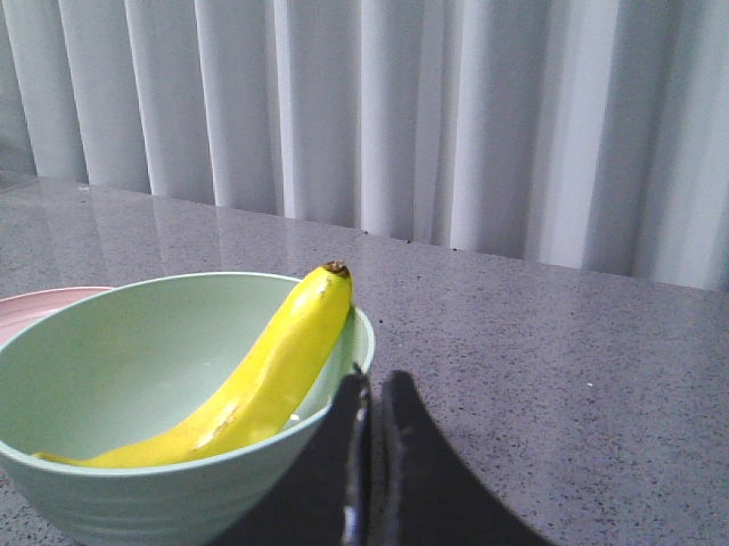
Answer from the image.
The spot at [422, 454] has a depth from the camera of 3.2 inches.
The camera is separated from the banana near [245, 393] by 12.0 inches.
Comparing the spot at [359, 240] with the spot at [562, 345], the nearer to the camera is the spot at [562, 345].
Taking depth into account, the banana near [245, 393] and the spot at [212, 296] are 3.8 inches apart.
